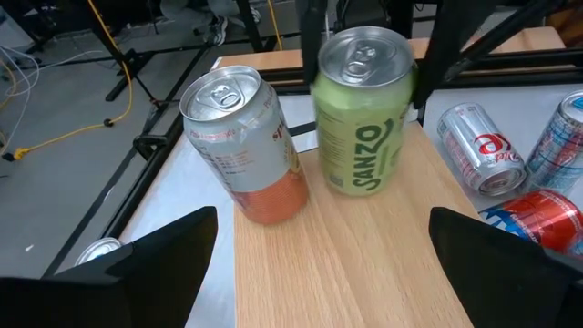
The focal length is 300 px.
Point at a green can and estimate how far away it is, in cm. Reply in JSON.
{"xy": [366, 109], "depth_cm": 17.6}
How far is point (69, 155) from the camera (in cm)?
219.6
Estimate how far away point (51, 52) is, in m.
3.637
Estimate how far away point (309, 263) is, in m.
0.230
